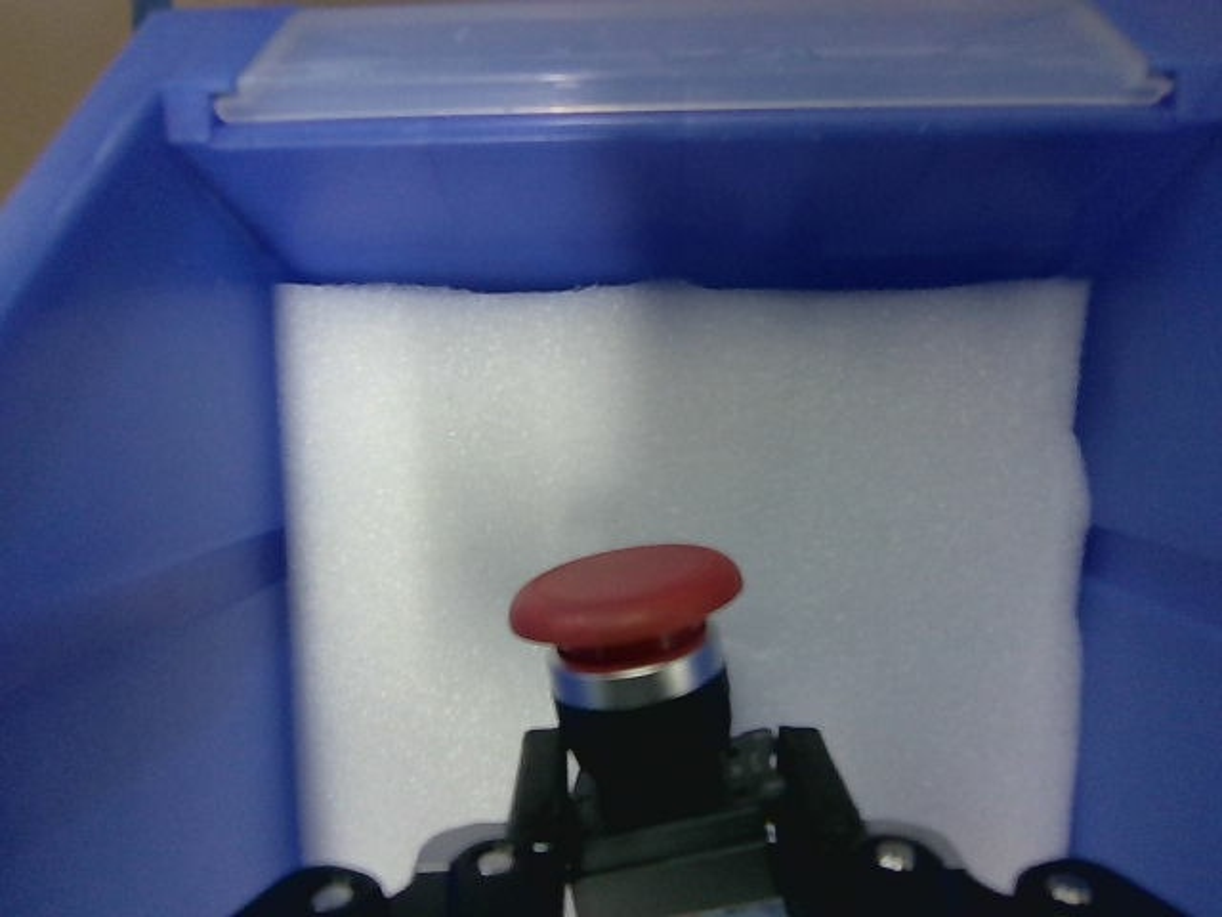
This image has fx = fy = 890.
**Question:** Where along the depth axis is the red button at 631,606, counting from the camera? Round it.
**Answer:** That's 0.14 metres.

